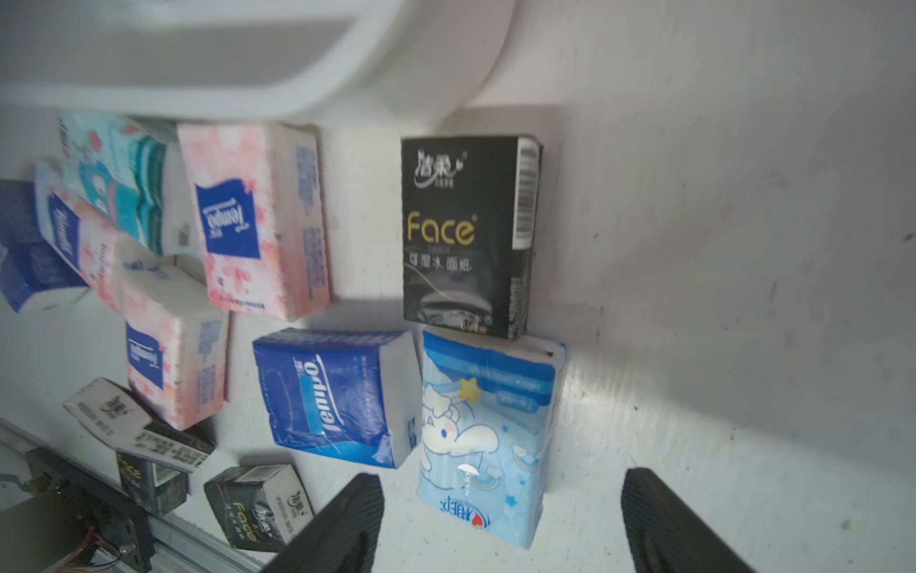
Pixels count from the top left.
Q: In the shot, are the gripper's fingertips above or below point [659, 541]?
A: above
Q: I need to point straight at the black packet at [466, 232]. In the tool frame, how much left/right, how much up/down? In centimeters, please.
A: 0.8 to the left; 5.7 up
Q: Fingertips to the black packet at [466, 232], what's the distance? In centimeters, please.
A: 7.3
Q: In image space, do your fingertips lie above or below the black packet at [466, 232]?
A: below
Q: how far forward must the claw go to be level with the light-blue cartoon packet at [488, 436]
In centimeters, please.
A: 2.5
